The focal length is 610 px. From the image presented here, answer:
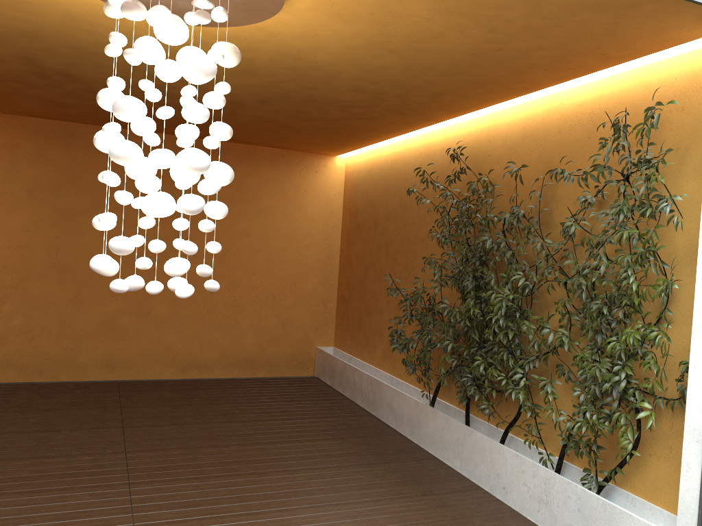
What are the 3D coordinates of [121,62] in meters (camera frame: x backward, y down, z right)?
(-4.42, -1.46, -1.67)

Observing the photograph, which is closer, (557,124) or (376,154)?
(557,124)

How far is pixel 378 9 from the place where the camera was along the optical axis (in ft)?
10.3

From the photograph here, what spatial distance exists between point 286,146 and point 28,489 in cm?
489

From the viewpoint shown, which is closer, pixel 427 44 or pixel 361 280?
pixel 427 44

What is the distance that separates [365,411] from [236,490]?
247 cm

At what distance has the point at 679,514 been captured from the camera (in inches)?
121

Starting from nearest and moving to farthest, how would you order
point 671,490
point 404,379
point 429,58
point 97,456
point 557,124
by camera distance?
point 671,490, point 429,58, point 557,124, point 97,456, point 404,379

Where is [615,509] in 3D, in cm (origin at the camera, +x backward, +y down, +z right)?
(-344, 139, 150)

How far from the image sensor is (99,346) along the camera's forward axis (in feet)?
23.6

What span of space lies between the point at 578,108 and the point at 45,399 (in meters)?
5.68

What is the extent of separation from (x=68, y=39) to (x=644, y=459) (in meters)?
4.44

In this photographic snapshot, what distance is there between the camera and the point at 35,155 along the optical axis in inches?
270

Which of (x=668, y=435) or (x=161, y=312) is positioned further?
(x=161, y=312)

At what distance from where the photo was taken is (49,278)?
6.97m

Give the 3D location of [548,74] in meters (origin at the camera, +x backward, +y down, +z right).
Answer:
(-4.05, -1.25, 1.32)

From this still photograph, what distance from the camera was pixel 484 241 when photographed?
16.0 ft

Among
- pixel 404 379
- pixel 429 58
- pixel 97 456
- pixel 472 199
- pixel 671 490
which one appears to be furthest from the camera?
pixel 404 379

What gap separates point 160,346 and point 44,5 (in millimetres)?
4814

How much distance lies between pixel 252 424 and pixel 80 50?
11.7 ft

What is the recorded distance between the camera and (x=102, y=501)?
3960mm

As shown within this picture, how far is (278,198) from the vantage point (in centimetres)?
795

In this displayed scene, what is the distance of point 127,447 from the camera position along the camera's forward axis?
16.3ft
